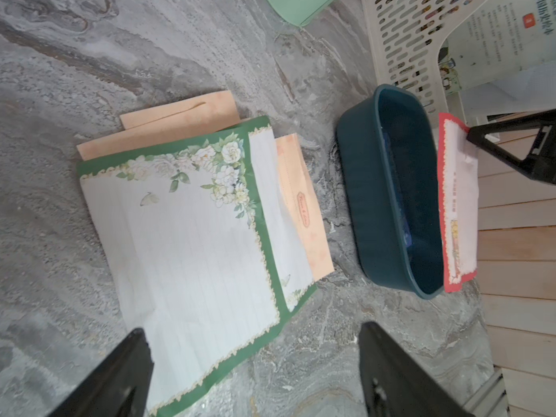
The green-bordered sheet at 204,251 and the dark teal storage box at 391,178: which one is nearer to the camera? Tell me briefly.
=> The green-bordered sheet, by the look of it.
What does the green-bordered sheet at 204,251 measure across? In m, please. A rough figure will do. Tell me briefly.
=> I'd estimate 0.15 metres.
